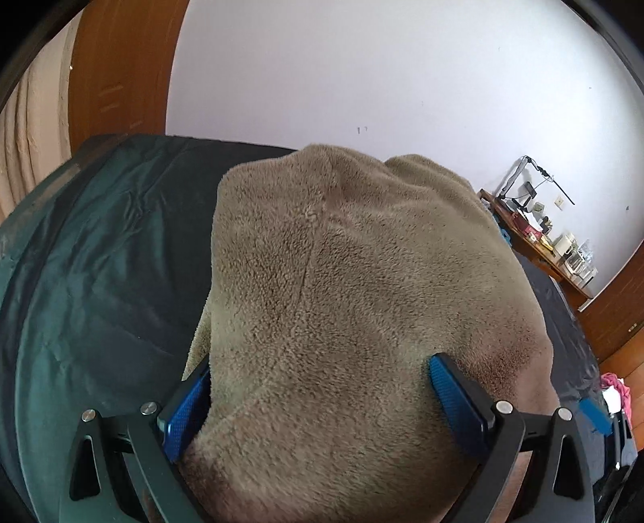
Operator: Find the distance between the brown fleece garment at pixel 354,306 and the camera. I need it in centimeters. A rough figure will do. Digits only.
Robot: 9
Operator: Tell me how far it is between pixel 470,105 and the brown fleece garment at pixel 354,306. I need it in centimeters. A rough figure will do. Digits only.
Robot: 167
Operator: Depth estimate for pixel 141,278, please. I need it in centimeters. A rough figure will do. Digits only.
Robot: 15
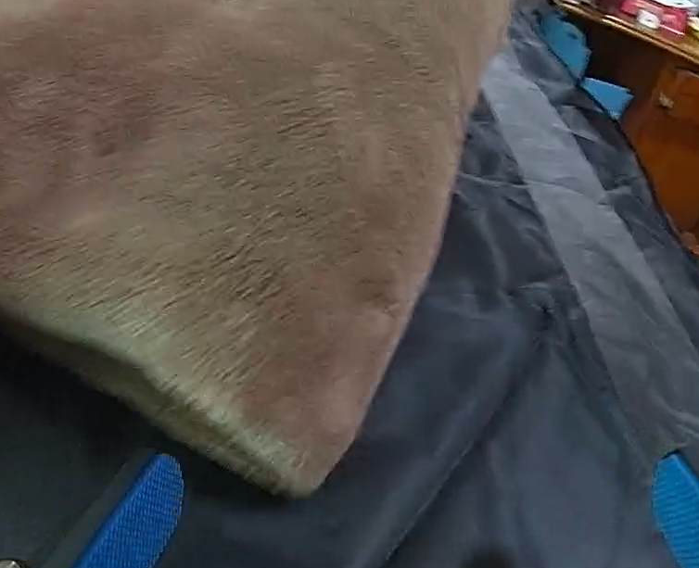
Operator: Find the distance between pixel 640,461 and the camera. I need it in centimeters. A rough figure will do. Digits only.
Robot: 18
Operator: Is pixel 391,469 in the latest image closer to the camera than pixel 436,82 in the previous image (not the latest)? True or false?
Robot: true
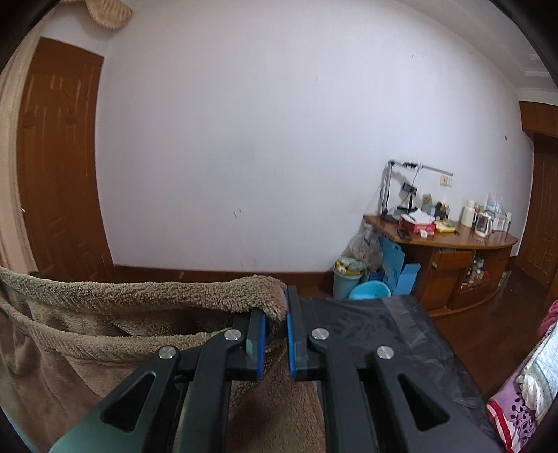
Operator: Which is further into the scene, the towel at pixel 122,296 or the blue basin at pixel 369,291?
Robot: blue basin
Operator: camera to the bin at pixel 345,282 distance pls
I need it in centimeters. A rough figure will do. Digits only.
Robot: 148
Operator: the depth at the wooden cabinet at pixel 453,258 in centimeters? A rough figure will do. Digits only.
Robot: 110
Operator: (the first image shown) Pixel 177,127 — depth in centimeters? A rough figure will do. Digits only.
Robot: 125
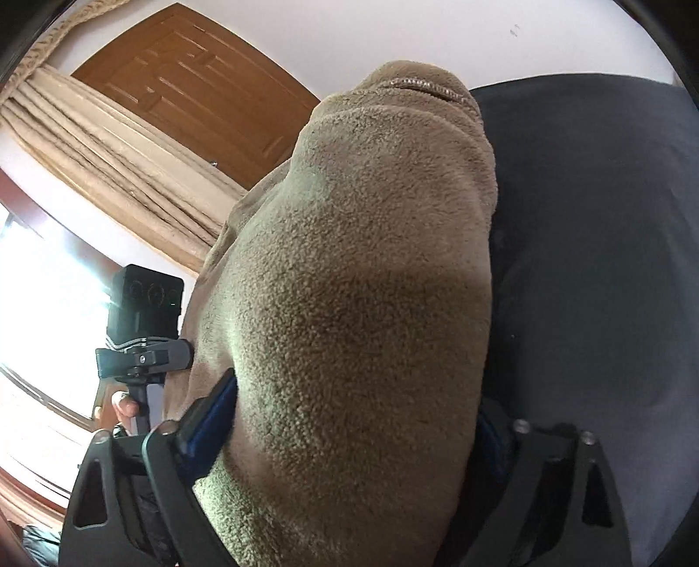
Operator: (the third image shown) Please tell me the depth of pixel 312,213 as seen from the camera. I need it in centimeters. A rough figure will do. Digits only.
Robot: 154
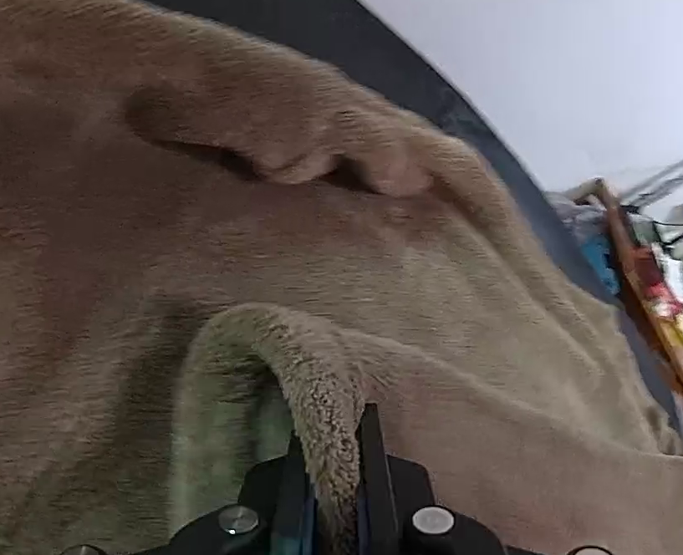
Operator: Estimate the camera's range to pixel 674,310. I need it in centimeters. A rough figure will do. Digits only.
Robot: 151
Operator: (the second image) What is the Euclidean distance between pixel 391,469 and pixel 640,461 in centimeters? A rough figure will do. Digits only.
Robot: 9
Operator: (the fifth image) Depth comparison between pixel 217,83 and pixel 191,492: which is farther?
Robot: pixel 217,83
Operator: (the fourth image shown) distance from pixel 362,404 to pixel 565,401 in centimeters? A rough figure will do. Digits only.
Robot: 8
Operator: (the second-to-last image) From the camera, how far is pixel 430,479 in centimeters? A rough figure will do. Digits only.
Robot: 6
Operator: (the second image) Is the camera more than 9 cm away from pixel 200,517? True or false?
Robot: true
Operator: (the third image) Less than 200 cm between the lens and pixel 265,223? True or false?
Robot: true
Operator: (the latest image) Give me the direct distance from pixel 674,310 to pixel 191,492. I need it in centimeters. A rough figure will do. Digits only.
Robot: 183
